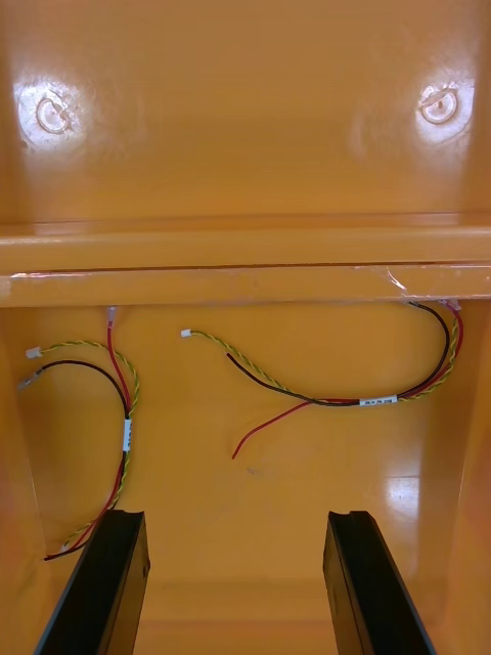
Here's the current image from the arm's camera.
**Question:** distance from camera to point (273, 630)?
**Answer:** Approx. 315 mm

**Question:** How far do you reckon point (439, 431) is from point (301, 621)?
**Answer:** Approx. 189 mm

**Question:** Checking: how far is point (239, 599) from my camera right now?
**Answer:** Approx. 309 mm

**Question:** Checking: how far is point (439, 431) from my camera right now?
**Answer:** Approx. 268 mm

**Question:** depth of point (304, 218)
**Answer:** Approx. 229 mm

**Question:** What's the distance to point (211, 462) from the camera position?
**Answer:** Approx. 275 mm

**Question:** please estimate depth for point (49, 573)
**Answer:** Approx. 300 mm

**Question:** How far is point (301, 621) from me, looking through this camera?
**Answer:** Approx. 315 mm

